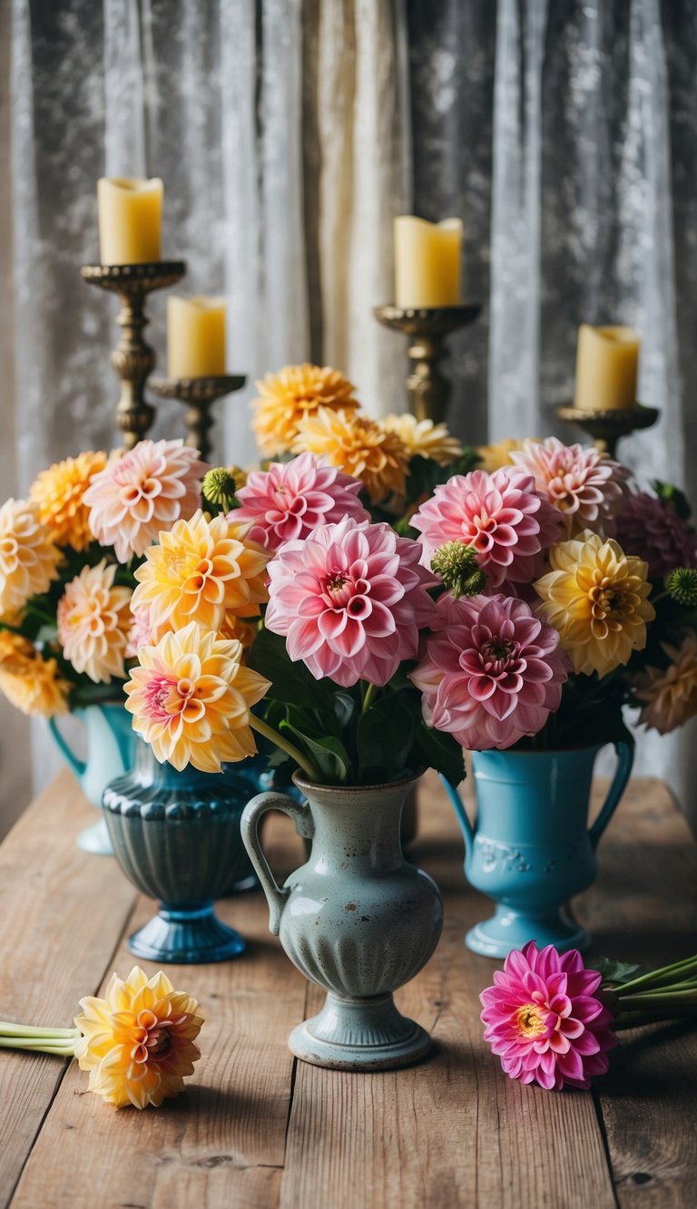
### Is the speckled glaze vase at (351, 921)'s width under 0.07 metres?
No

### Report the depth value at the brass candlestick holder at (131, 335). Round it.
1.9 metres

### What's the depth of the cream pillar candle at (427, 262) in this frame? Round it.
2.0 metres

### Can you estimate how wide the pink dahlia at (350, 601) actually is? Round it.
0.1 metres

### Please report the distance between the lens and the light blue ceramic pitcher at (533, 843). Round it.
1.7 metres

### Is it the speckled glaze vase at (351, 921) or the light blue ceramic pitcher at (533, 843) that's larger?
The speckled glaze vase

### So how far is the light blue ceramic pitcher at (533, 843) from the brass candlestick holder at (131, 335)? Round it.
0.6 metres

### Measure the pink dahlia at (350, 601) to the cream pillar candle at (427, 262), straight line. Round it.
0.7 metres

